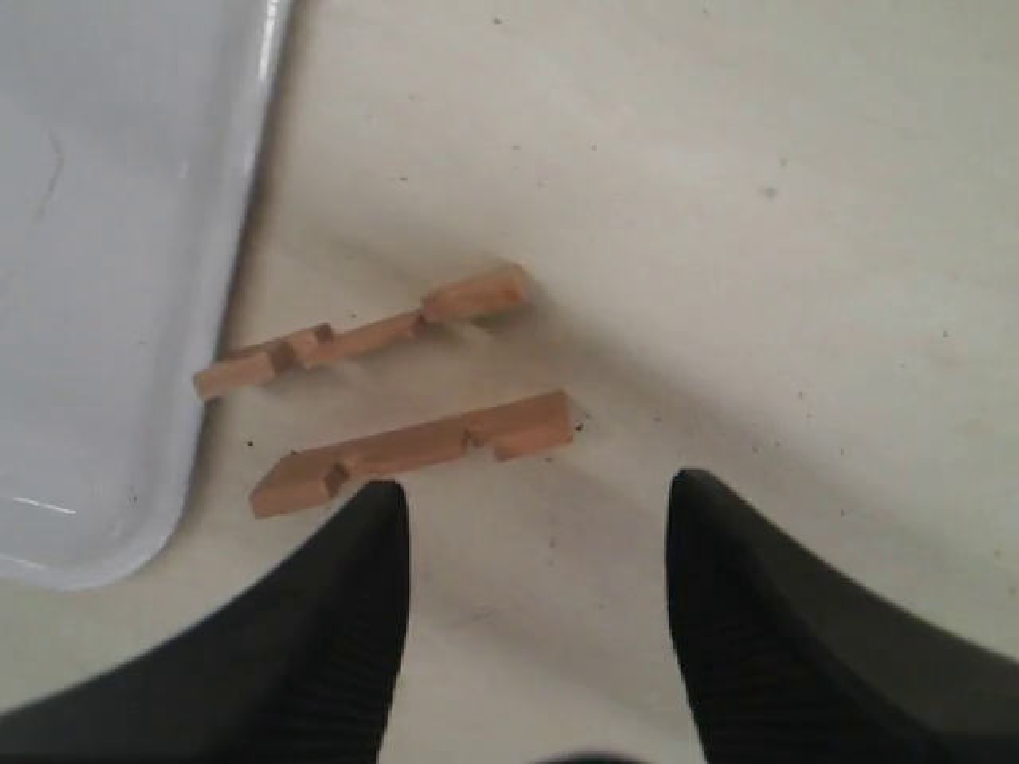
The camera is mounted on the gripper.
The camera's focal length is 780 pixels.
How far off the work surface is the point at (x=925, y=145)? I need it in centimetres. It's 0.0 centimetres up.
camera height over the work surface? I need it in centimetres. The camera is at 19.4 centimetres.
